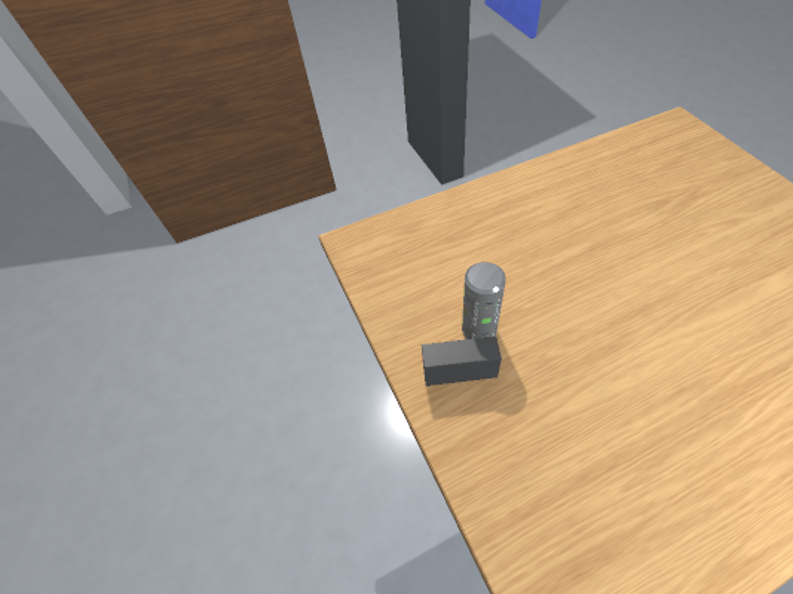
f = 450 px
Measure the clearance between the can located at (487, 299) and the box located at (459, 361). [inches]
Roughly 0.8 inches.
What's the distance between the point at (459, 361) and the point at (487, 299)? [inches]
Roughly 3.6 inches.
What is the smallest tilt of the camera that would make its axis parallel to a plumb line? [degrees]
Roughly 36°.
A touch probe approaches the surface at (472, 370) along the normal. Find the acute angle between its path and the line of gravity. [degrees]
Roughly 90°.
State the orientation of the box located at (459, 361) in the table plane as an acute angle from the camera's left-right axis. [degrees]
Roughly 4°.
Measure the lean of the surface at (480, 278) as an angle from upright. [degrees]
Roughly 89°.
